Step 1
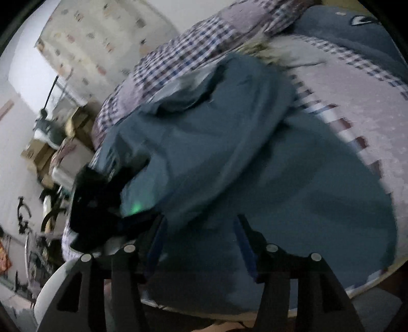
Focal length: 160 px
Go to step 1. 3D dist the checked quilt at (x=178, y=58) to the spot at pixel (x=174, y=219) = 33 inches.
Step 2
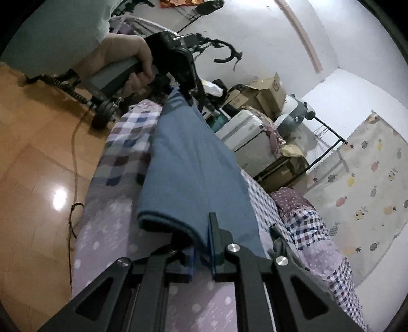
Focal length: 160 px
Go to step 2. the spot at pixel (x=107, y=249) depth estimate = 4 inches.
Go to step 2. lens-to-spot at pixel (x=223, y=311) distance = 5 inches.
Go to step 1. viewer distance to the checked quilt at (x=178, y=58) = 26 inches.
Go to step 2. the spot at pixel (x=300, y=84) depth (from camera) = 61 inches.
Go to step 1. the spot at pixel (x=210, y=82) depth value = 15 inches.
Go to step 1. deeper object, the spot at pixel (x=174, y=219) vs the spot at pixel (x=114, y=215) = The spot at pixel (x=174, y=219).
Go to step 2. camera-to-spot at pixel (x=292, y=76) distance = 57 inches.
